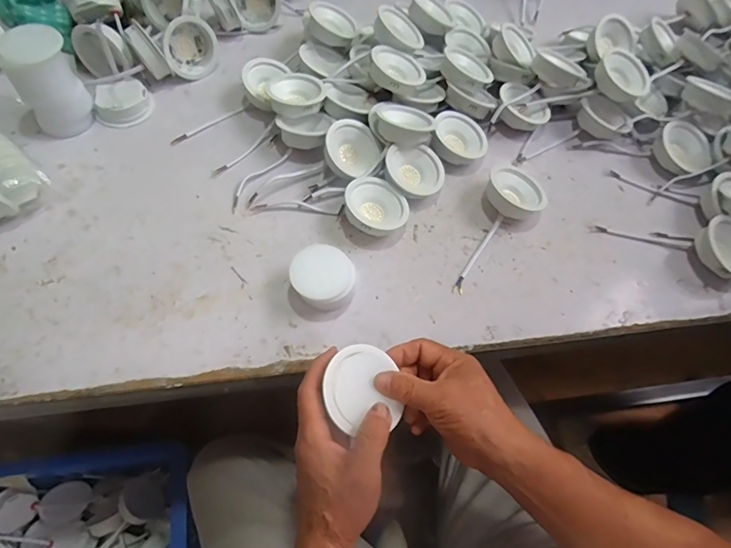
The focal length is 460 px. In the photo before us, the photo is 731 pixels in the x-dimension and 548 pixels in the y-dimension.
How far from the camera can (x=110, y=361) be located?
42.1 centimetres

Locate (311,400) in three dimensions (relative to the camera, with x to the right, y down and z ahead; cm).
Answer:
(-4.1, 9.6, 34.5)

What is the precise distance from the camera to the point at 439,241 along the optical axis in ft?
1.662

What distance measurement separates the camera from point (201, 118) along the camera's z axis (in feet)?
1.879

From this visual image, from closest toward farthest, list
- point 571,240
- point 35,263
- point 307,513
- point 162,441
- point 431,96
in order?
point 307,513 < point 35,263 < point 571,240 < point 431,96 < point 162,441

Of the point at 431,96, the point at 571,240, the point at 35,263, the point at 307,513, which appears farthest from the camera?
the point at 431,96

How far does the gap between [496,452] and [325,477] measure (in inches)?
4.93

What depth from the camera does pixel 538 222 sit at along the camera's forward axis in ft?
1.718

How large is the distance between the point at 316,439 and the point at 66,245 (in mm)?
346

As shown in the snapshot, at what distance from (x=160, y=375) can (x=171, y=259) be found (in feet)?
0.404

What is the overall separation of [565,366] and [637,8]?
2.609 feet

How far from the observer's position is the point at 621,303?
480 mm

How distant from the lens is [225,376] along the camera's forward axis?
42.2cm

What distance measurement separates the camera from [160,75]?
56.7cm

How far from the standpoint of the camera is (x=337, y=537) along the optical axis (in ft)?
1.006

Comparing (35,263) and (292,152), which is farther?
(292,152)

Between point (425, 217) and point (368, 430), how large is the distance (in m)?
0.269

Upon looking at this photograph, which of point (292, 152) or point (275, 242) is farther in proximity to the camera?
point (292, 152)

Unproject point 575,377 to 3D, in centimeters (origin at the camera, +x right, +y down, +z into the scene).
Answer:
(53.0, 25.9, 114.7)

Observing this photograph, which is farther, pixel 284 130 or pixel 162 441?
pixel 162 441

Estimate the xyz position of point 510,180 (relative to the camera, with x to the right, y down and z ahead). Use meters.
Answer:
(0.168, -0.108, 0.527)

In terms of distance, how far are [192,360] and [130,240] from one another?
0.511 ft

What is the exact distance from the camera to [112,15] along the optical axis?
1.940 ft
